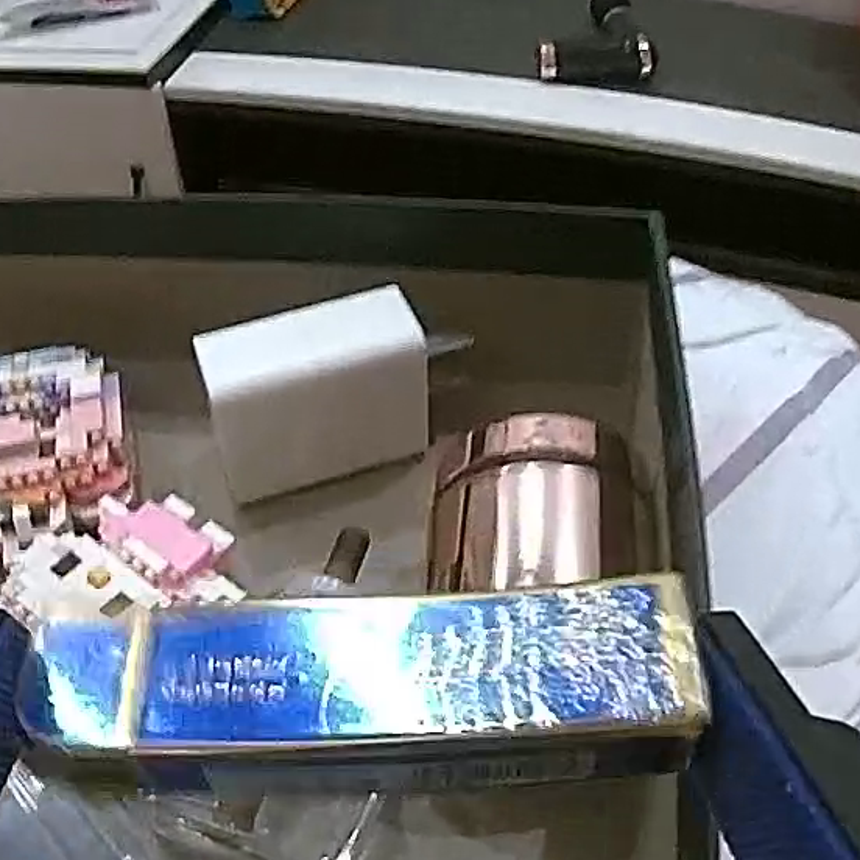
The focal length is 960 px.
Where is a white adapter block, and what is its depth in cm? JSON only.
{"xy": [323, 391], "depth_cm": 21.2}
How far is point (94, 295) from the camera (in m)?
0.25
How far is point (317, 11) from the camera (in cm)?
111.0
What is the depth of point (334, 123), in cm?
97.9
